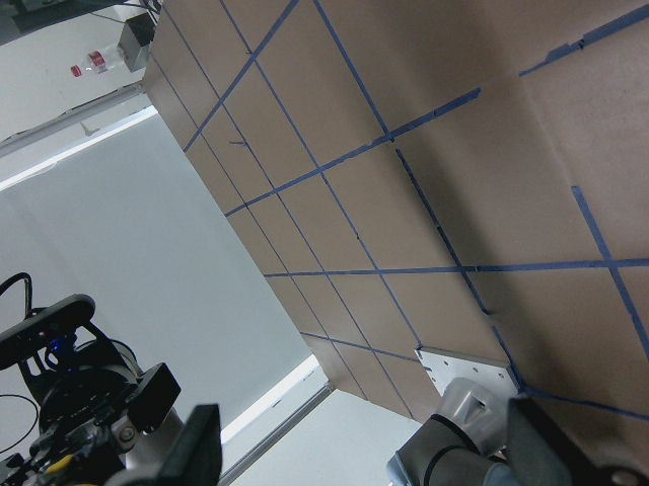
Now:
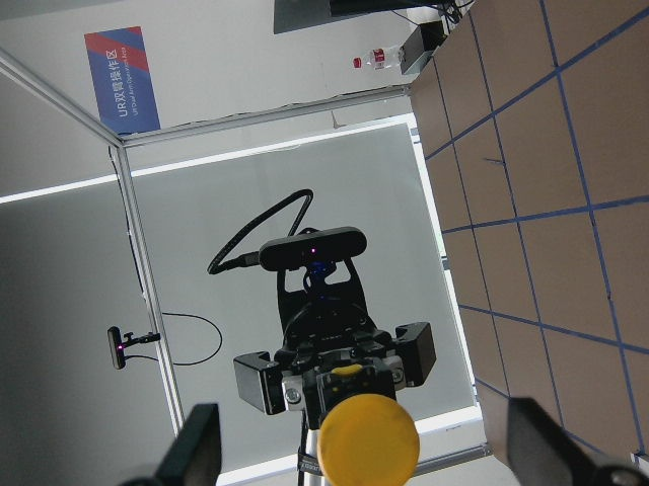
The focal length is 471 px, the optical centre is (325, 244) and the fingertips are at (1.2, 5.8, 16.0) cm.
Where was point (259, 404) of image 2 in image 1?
out of view
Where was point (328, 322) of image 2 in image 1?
[76, 395]
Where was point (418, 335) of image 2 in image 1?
[146, 385]
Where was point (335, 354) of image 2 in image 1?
[80, 430]
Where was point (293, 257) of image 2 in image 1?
[25, 346]
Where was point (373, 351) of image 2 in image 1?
[104, 420]
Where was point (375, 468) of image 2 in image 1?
out of view
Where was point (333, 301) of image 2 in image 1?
[80, 371]
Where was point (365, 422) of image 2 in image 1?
out of view
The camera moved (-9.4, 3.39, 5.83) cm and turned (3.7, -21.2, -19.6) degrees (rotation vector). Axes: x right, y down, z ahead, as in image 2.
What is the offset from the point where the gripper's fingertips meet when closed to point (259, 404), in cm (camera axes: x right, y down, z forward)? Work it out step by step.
In image 1: out of view, so can't triangulate
Estimated depth: about 28.4 cm
Right of the camera = (x - centre x) * depth / focal length = (259 - 325) * 28.4 / 471 = -4.0 cm
Down from the camera = (y - centre y) * depth / focal length = (404 - 244) * 28.4 / 471 = 9.6 cm
Offset = (right, down, depth) - fingertips = (-4.0, 9.6, 28.4) - (1.2, 5.8, 16.0) = (-5.2, 3.8, 12.4) cm
If I closed now, would that point be between the fingertips? no
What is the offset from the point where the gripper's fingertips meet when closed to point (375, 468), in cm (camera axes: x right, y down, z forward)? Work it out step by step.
In image 1: out of view, so can't triangulate
Estimated depth: about 17.9 cm
Right of the camera = (x - centre x) * depth / focal length = (375 - 325) * 17.9 / 471 = 1.9 cm
Down from the camera = (y - centre y) * depth / focal length = (468 - 244) * 17.9 / 471 = 8.5 cm
Offset = (right, down, depth) - fingertips = (1.9, 8.5, 17.9) - (1.2, 5.8, 16.0) = (0.7, 2.7, 1.9) cm
If I closed now, would that point be between the fingertips? no
